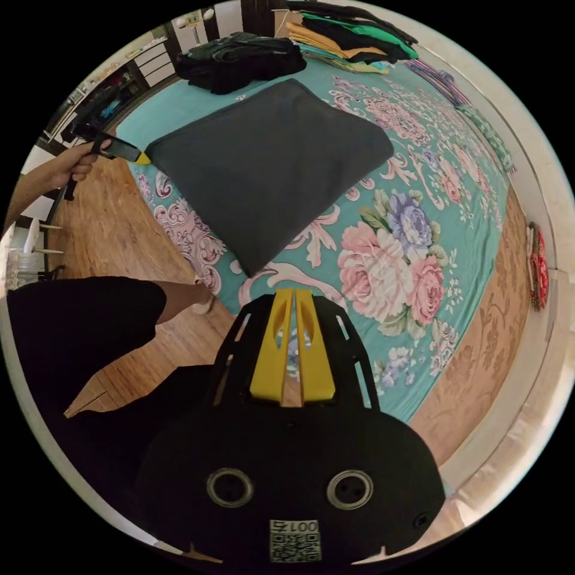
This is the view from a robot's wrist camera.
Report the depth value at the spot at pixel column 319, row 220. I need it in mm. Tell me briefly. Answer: Around 288 millimetres.
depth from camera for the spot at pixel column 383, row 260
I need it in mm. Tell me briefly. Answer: Around 303 millimetres.
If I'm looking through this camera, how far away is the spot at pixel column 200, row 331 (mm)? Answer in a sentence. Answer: It's 989 millimetres away.
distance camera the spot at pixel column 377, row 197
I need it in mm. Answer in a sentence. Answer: I'd estimate 301 millimetres.
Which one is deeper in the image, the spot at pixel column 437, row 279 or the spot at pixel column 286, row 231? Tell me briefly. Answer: Probably the spot at pixel column 437, row 279.
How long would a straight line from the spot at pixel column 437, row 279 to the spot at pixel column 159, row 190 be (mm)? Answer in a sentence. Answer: It's about 679 millimetres.
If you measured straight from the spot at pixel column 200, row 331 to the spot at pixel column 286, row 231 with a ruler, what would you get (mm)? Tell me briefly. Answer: roughly 980 millimetres
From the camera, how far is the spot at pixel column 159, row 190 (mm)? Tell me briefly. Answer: 249 millimetres, roughly.
